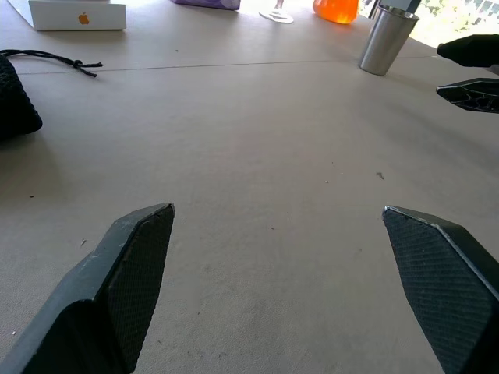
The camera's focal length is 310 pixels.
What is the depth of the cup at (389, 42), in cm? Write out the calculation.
Physical size ≈ 5.1 cm
Opposite edges: (369, 35), (401, 47)
Size in pixels = √((401 − 369)² + (47 − 35)²) = 34 px
Distance from the camera = focal length × physical size ÷ size in pixels = 310 × 5.1 ÷ 34 = 46.5 cm
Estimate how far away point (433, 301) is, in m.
0.074
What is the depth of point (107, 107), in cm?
25.6
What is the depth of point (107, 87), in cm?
27.9
